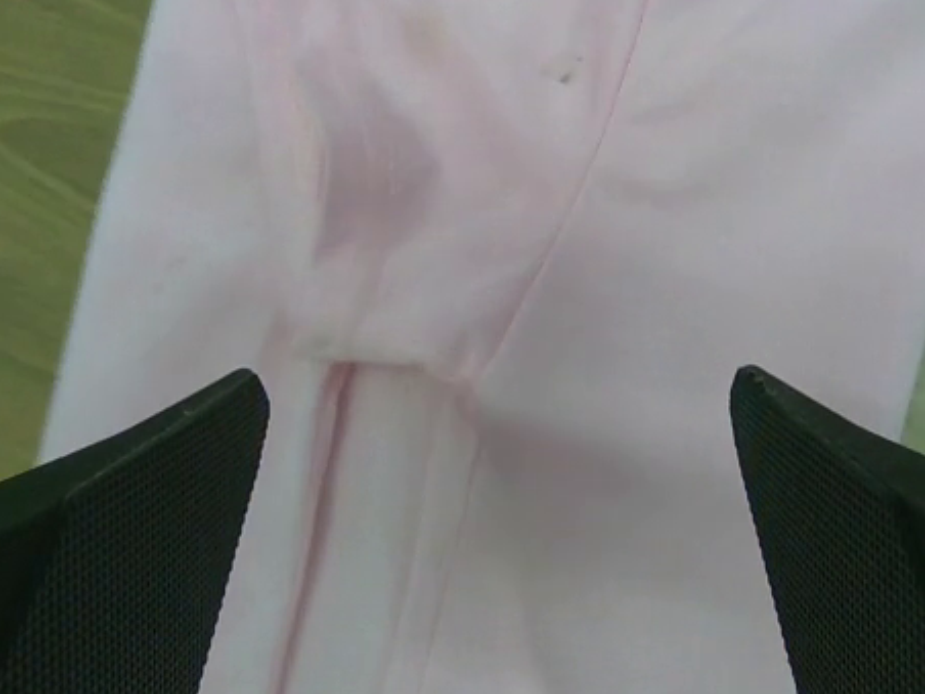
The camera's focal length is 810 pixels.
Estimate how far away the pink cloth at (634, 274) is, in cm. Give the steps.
True size ≈ 23.8 cm
Edge pixels: (118, 153), (921, 342)
Size in pixels = √((921 - 118)² + (342 - 153)²) = 825 px
Depth = focal length · true size / size in pixels = 810 · 23.8 / 825 = 23.4 cm
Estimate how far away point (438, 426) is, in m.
0.227
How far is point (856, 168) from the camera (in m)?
0.208
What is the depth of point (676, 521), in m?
0.215
